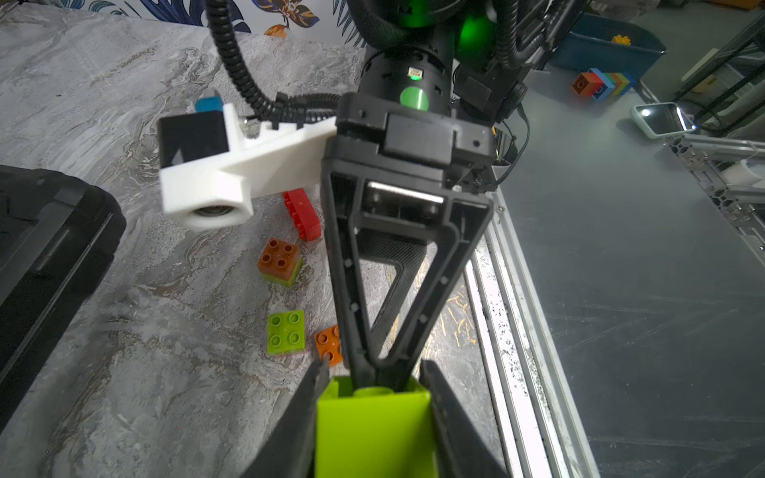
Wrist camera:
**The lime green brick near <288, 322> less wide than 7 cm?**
yes

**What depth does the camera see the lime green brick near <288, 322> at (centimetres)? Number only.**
24.1

